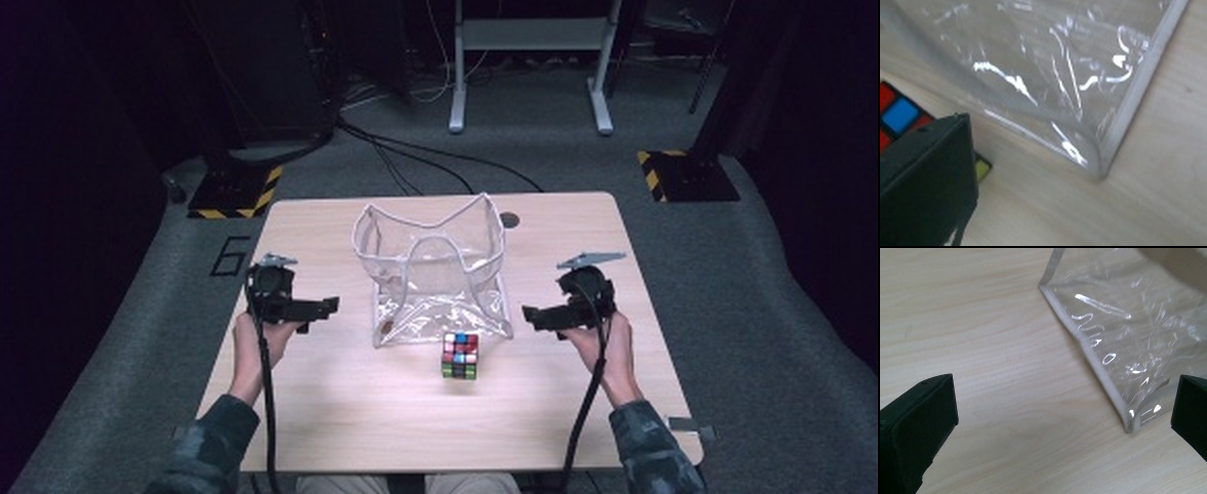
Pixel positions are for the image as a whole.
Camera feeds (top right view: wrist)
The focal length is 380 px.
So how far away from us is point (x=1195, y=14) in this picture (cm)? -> 24.9
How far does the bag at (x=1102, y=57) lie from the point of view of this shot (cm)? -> 25.6
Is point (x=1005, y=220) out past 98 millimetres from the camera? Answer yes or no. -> Yes
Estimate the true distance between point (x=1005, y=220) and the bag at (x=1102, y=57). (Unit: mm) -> 121
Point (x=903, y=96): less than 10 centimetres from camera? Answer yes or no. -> No
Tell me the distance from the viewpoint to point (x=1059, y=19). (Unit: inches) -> 11.0
